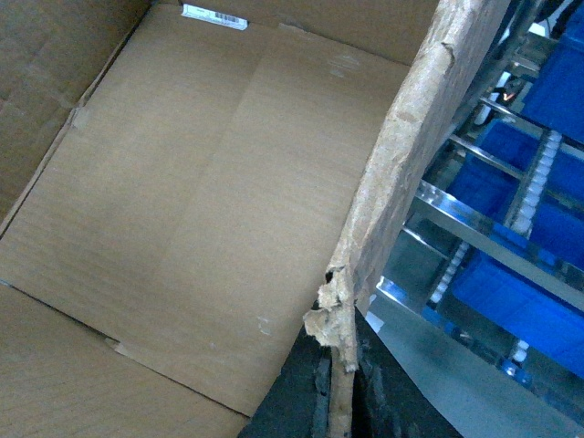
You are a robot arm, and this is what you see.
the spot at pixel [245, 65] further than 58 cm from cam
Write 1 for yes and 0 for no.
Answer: 0
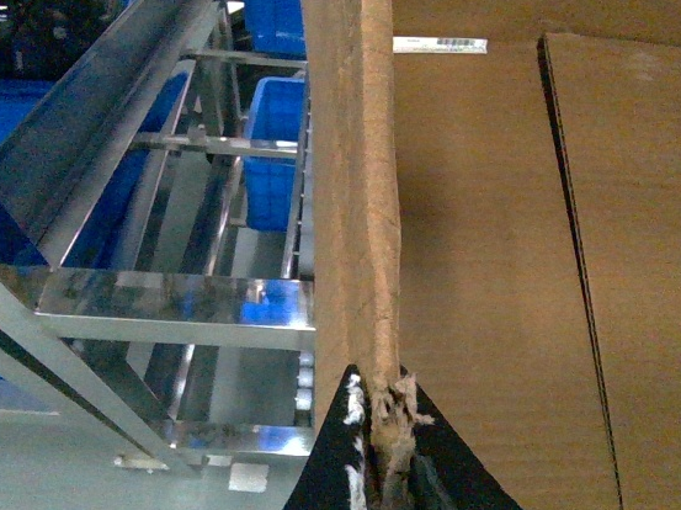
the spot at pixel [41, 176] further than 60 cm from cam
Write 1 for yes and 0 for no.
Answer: 0
